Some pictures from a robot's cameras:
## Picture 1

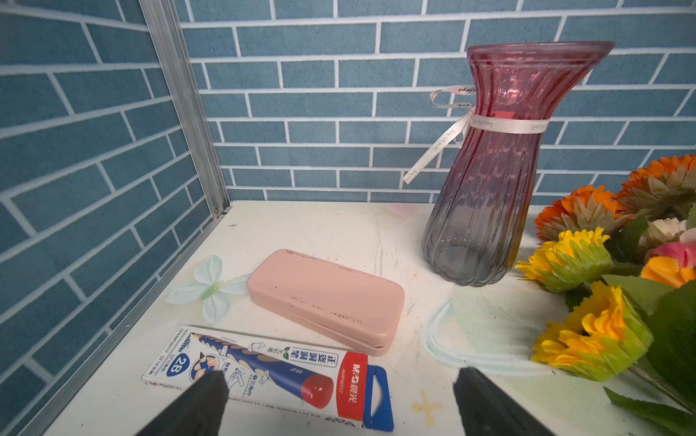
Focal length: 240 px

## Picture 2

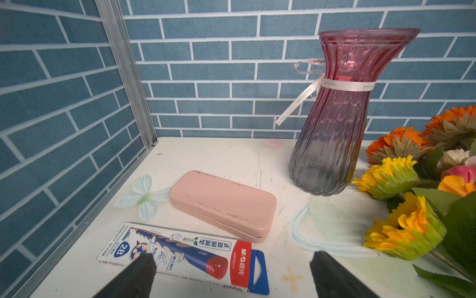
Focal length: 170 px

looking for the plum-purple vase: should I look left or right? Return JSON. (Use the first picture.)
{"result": "right"}
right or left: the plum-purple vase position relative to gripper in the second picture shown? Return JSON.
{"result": "right"}
